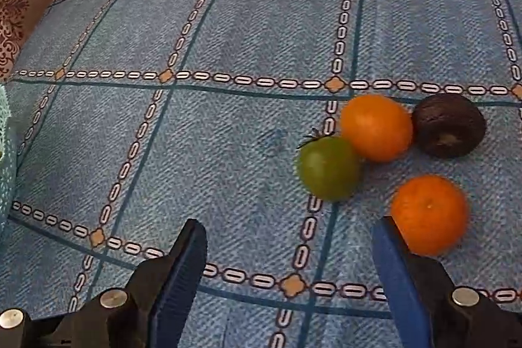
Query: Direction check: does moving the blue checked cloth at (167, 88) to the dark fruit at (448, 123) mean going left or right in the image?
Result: right
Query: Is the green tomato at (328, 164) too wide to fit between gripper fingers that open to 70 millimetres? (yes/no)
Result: no
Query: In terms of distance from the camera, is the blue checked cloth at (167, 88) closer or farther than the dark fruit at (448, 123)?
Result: farther
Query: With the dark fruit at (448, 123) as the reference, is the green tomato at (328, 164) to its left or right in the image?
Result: left
